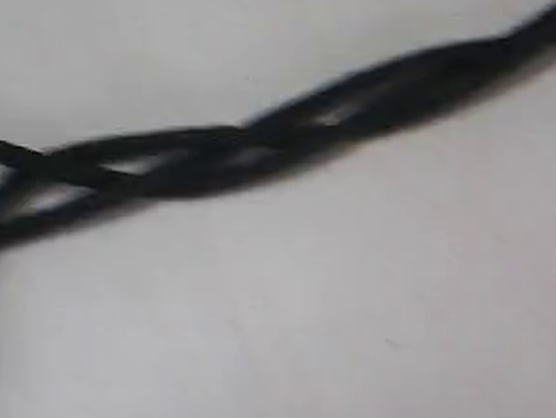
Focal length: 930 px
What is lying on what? The dark intertwined strands are lying on a pale surface.
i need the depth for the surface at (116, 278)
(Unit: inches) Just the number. 10.9
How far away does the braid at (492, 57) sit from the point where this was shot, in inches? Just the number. 11.8
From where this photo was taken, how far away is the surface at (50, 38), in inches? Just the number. 11.8
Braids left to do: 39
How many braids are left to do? There are 39 braids left to do.
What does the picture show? Black cord-like strands are loosely twisted or braided together across a plain, pale surface.
